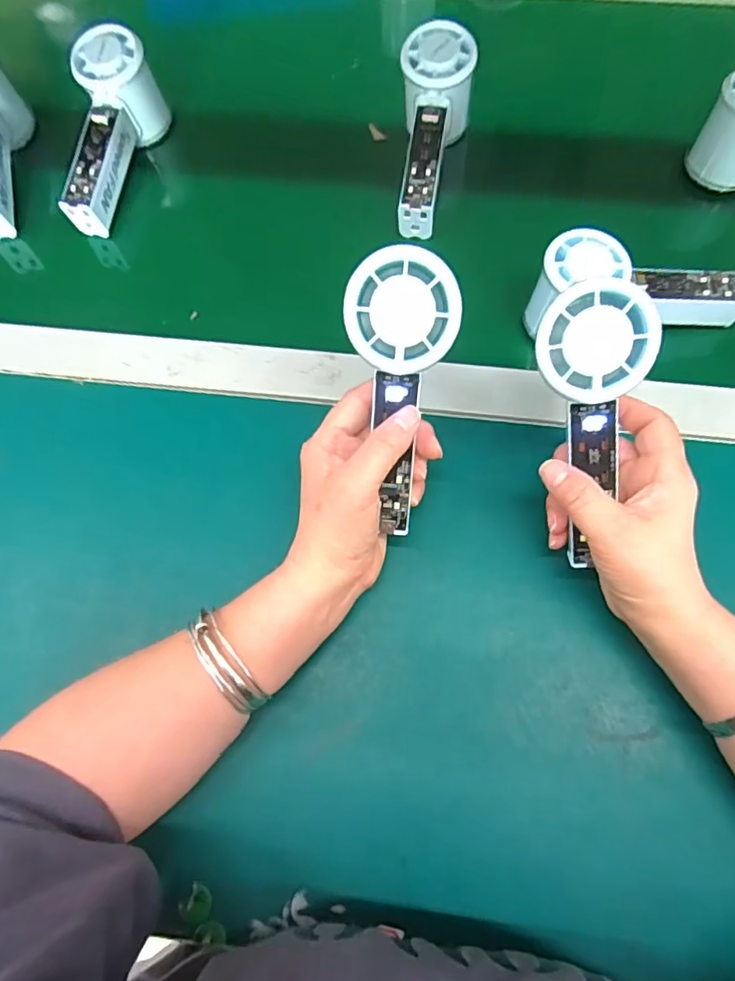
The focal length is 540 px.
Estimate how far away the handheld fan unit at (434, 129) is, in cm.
43.4
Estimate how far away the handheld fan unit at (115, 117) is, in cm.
45.0
